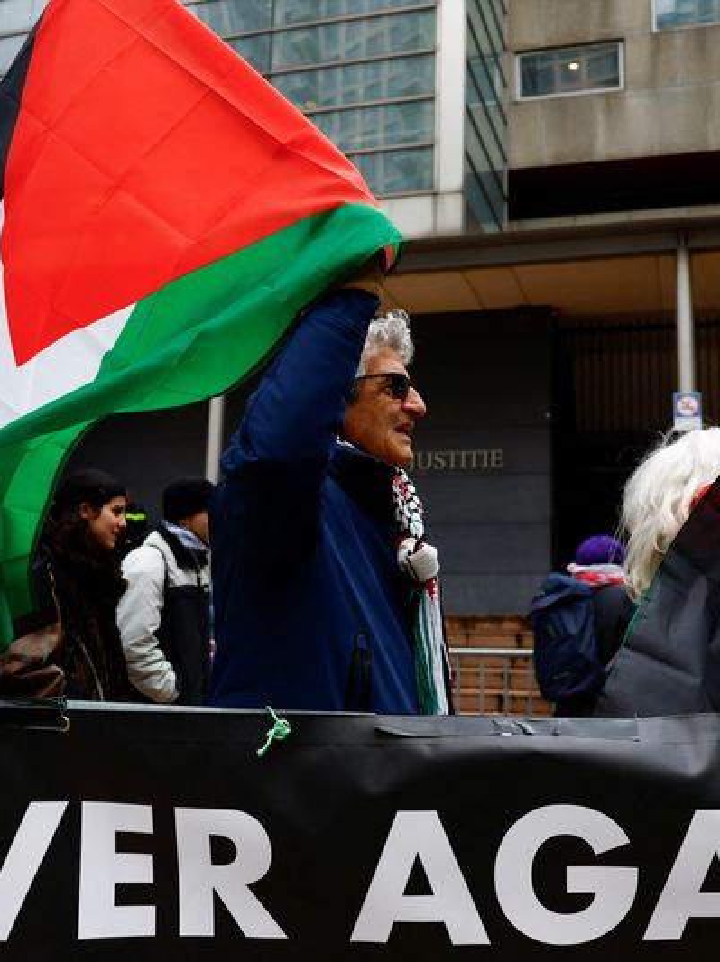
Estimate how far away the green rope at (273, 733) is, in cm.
169.6
